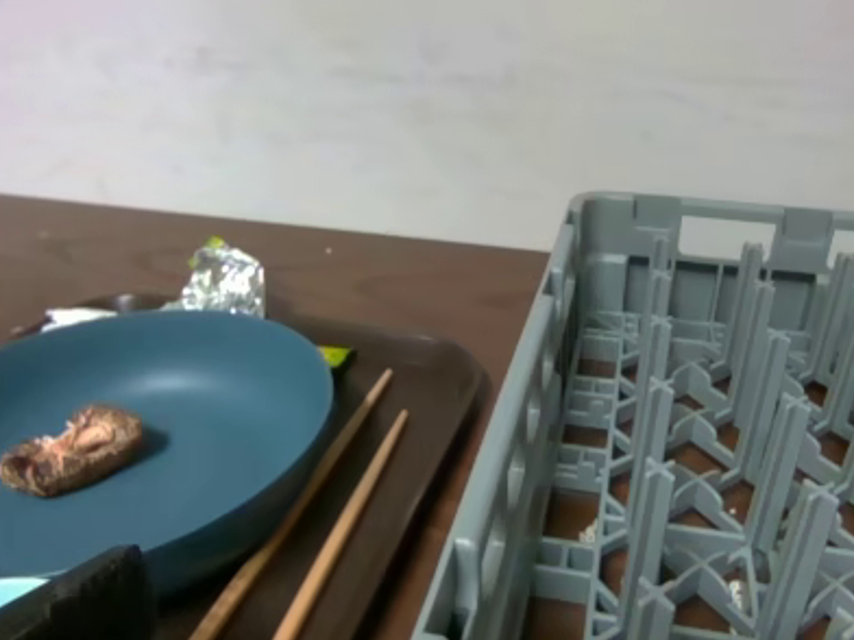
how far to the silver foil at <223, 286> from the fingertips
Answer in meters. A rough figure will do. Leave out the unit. 0.43
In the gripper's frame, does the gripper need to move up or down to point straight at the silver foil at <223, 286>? down
